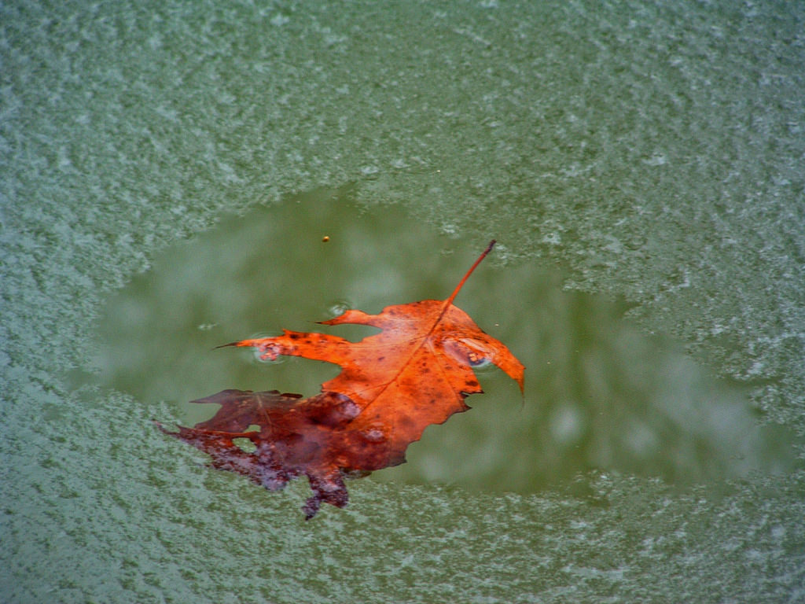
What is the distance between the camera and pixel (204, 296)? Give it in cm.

28.5

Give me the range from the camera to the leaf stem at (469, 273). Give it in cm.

28.9

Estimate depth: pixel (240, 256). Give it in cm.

29.4

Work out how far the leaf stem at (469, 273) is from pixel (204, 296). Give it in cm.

7.5

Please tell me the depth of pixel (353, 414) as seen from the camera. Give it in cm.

25.3

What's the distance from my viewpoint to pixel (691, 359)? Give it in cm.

27.2

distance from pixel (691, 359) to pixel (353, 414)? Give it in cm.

9.3

